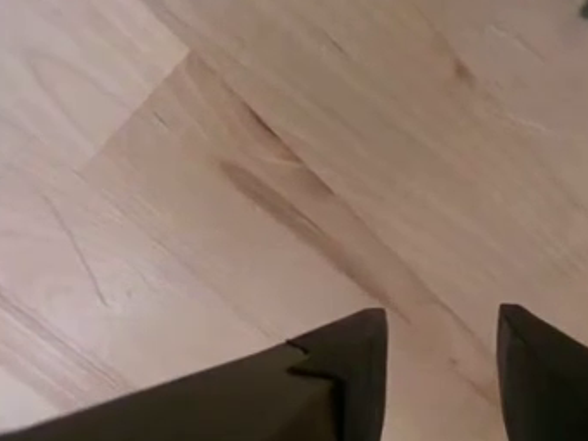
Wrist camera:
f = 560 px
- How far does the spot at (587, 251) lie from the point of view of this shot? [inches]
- 5.7 in
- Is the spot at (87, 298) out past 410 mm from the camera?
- no
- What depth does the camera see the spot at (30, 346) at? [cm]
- 18.7 cm
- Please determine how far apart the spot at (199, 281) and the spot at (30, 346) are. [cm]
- 6.0 cm
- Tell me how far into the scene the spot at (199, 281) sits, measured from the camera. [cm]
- 16.8 cm
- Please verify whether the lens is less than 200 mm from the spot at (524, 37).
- yes
